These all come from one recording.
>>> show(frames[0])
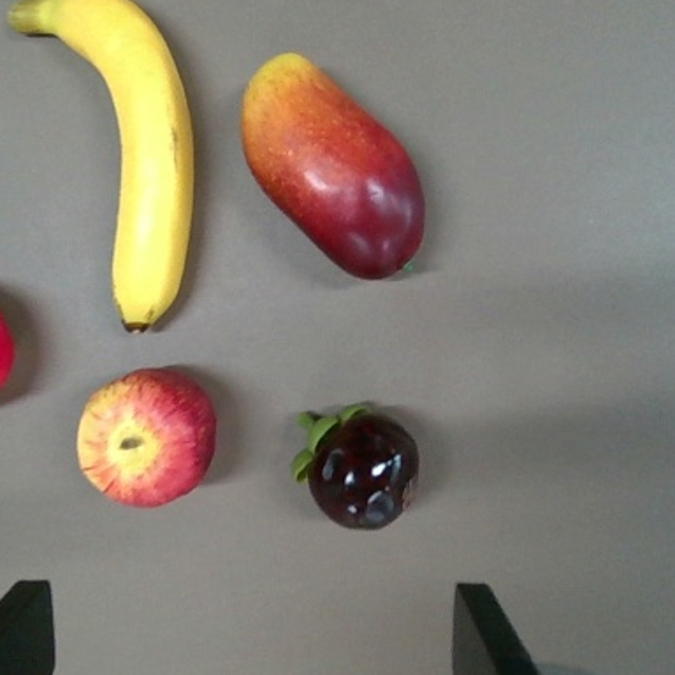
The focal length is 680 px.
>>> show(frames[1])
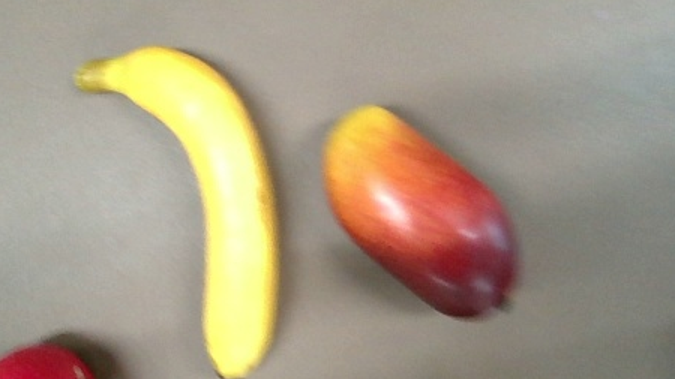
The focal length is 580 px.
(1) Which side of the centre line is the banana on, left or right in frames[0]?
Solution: Left.
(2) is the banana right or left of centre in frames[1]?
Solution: Left.
